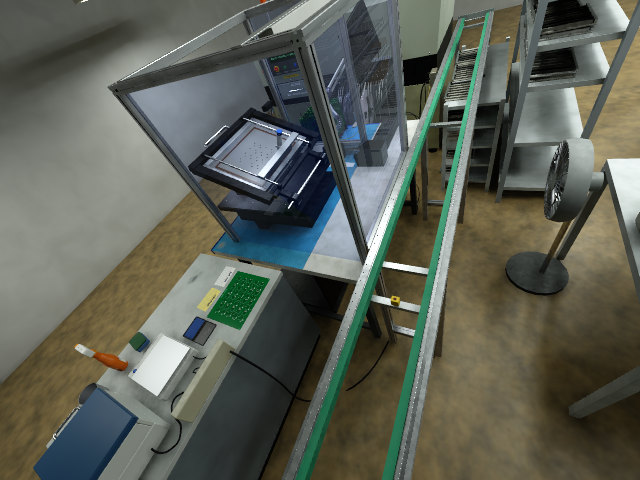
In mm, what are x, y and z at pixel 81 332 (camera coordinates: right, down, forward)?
(-2492, 967, 2812)

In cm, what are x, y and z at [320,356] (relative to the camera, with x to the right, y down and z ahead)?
(0.4, 82.4, 190.3)

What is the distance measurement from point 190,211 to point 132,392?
295.2cm

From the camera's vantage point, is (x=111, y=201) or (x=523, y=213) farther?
(x=111, y=201)

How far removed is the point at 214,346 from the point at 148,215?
3.292 m

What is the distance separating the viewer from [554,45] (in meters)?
1.478

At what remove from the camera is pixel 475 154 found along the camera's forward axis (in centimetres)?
237.8

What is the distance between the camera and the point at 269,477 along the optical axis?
1.537m

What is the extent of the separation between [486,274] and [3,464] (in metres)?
3.948

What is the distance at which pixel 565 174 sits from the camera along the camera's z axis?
4.193 feet

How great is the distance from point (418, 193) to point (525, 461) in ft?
6.751

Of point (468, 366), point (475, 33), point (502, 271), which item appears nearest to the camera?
point (468, 366)

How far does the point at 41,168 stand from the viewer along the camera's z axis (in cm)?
273.0

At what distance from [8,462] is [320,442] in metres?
2.951

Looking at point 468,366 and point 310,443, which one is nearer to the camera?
point 310,443

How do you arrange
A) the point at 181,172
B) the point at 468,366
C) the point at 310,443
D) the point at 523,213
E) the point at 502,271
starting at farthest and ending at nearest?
the point at 523,213 → the point at 502,271 → the point at 468,366 → the point at 181,172 → the point at 310,443

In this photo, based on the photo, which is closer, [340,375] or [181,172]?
[340,375]

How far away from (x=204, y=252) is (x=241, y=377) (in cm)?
211.4

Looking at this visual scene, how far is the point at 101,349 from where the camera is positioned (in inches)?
101.21

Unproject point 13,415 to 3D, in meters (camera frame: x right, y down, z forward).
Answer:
(-2.698, 1.545, 2.369)

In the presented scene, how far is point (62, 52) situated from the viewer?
9.049 feet

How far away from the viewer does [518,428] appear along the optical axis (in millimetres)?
1364

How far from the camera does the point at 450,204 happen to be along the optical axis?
1205mm
